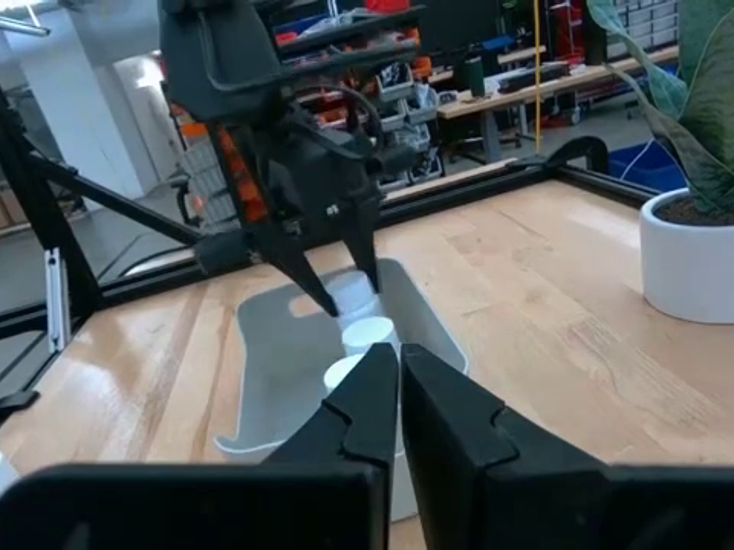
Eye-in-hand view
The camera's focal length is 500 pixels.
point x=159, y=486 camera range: 0.034 m
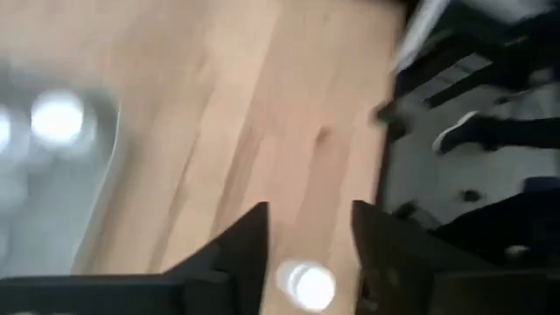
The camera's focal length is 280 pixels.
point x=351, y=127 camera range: 0.396 m
